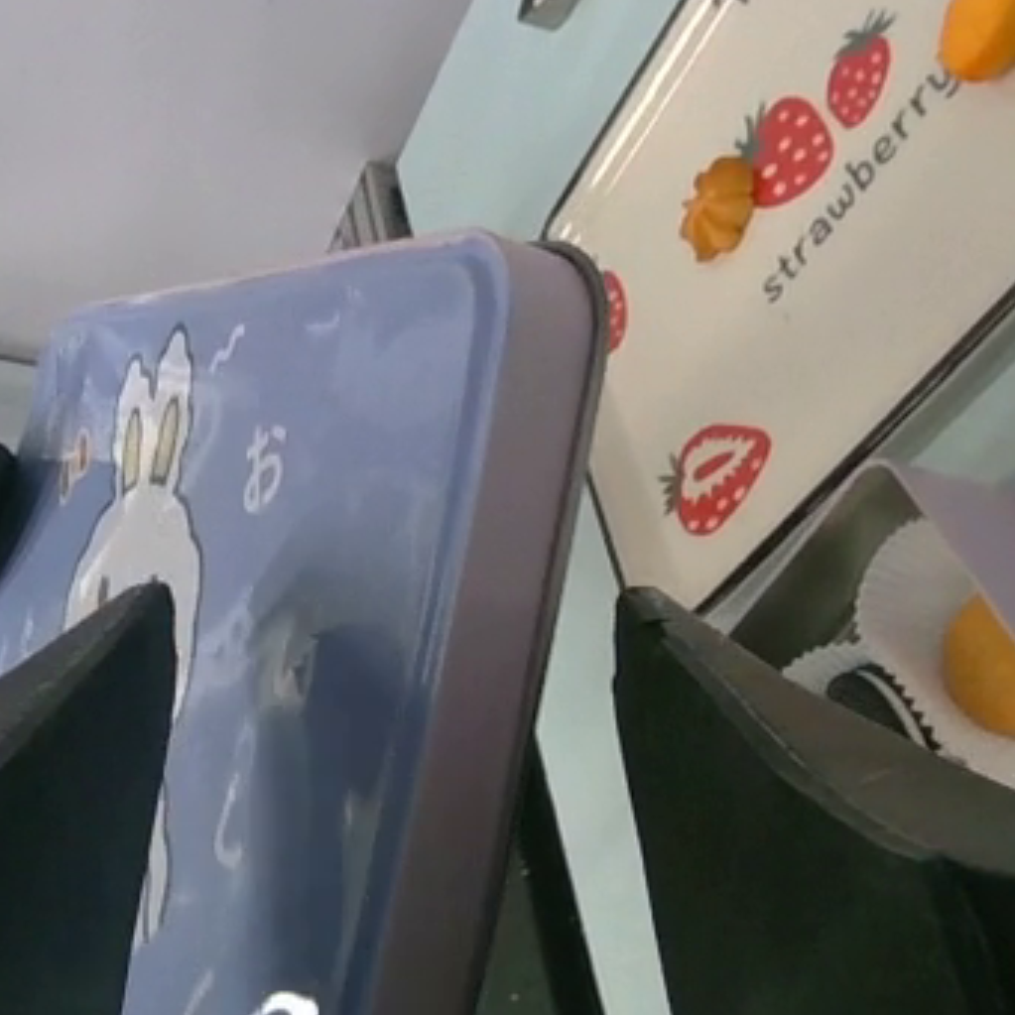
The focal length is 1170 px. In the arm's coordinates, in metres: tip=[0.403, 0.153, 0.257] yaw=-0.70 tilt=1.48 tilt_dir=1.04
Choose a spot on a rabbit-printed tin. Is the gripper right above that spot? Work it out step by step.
Rabbit-printed tin: pixel (334, 450)
Where the gripper would land: (393, 606)
Gap right in the image ≈ 0.012 m, ignoring height (the point only appears left of the landing spot because of the viewpoint)
Gap up in the image ≈ 0.014 m
Image right, in the arm's axes = (cos(yaw), sin(yaw)) = (cos(-0.70), sin(-0.70)) = (0.765, -0.644)
Image up, in the arm's axes = (-sin(yaw), cos(yaw)) = (0.644, 0.765)
Move = gap right × image right + gap up × image up = 0.012 × (0.765, -0.644) + 0.014 × (0.644, 0.765) = (0.018, 0.003) m
New position = tip + move = (0.403, 0.153) + (0.018, 0.003) = (0.421, 0.156) m
Distance to move = √(0.018² + 0.003²) = 0.018 m
Lined up (within 0.02 m)? 0.018 < 0.02, so yes
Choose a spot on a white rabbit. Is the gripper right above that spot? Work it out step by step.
White rabbit: pixel (141, 543)
Where the gripper would land: (393, 606)
Gap right in the image ≈ -0.054 m
Gap up in the image ≈ 0.027 m
Image right, in the arm's axes = (cos(yaw), sin(yaw)) = (cos(-0.70), sin(-0.70)) = (0.765, -0.644)
Image up, in the arm's axes = (-sin(yaw), cos(yaw)) = (0.644, 0.765)
Move = gap right × image right + gap up × image up = -0.054 × (0.765, -0.644) + 0.027 × (0.644, 0.765) = (-0.024, 0.055) m
New position = tip + move = (0.403, 0.153) + (-0.024, 0.055) = (0.379, 0.208) m
Distance to move = √((-0.024)² + 0.055²) = 0.060 m
Lined up (within 0.02 m)? 0.060 ≥ 0.02, so no
